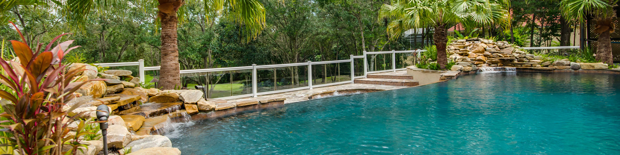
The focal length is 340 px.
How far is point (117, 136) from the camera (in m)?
4.05
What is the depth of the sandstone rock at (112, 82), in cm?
663.7
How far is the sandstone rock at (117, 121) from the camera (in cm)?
478.5
